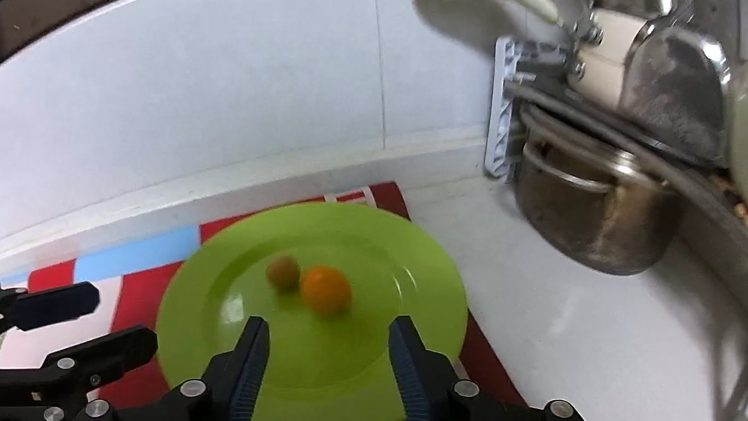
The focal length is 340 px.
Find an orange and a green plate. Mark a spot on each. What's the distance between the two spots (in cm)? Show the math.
Orange: pixel (325, 288), depth ≈ 22.2 cm
Green plate: pixel (328, 391), depth ≈ 18.4 cm
Difference across the image ≈ 5.7 cm
Depth difference = 22.2 - 18.4 = 3.8 cm
Distance = √(difference across the image² + depth difference²) = √(5.7² + 3.8²) = 6.9 cm
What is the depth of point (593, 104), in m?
0.197
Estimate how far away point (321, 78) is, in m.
0.285
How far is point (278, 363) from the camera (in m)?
0.206
